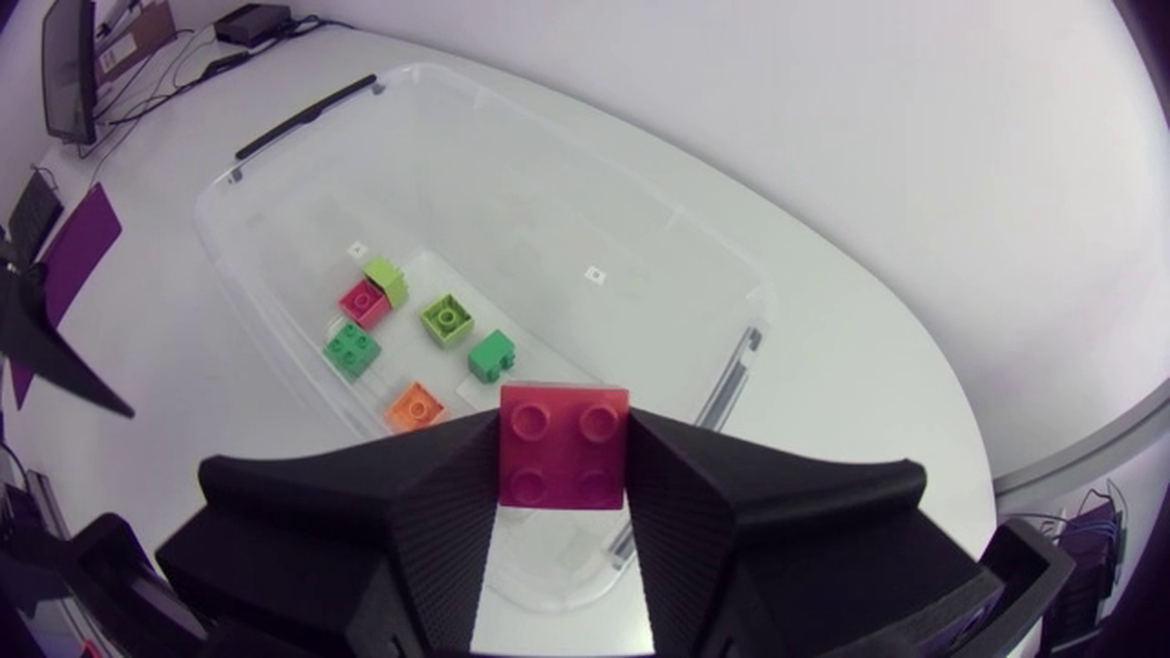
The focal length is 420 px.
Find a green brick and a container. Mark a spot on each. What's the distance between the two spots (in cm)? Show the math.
Green brick: at (494, 355), depth ≈ 30.2 cm
Container: at (428, 180), depth ≈ 30.9 cm
Offset across the image ≈ 14.9 cm
Depth offset = 30.9 − 30.2 = 0.7 cm
Total distance = √(offset across the image² + depth offset²) = √(14.9² + 0.7²) = 14.9 cm
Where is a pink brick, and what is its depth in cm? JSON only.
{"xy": [562, 419], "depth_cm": 9.4}
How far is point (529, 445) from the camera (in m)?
0.09
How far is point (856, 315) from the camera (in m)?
0.44
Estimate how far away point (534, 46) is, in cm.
51.9
